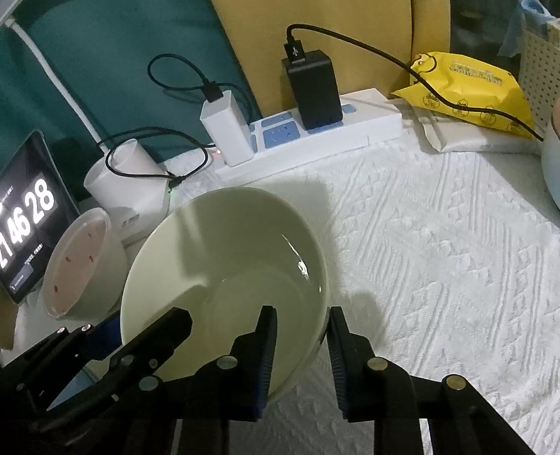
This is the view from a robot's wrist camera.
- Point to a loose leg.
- I can't see the loose leg here.
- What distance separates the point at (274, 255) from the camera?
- ~162 mm
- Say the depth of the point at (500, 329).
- ~109 mm
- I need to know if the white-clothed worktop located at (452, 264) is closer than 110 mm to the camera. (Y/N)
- N
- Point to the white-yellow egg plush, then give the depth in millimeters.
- The camera can't see the white-yellow egg plush from here.
